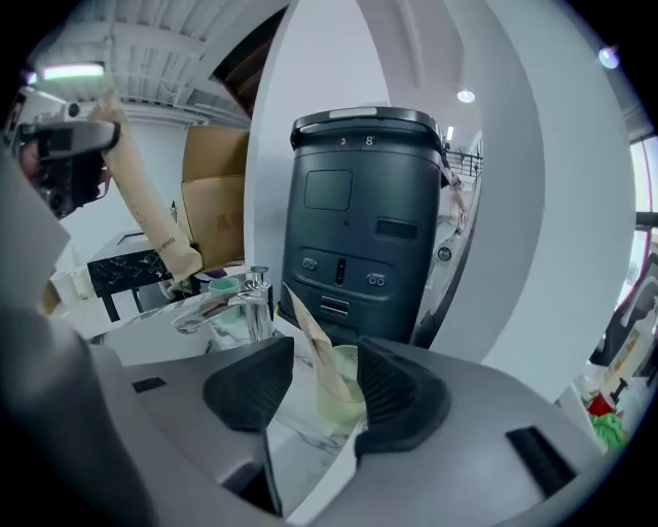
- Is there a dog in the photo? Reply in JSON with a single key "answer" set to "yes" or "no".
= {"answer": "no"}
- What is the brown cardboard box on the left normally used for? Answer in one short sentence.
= It is used for storing or shipping things.
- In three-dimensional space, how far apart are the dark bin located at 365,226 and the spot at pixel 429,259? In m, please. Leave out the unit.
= 0.250
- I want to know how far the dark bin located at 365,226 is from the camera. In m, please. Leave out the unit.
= 0.460
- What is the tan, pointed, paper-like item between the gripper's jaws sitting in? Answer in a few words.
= In a pale green cup
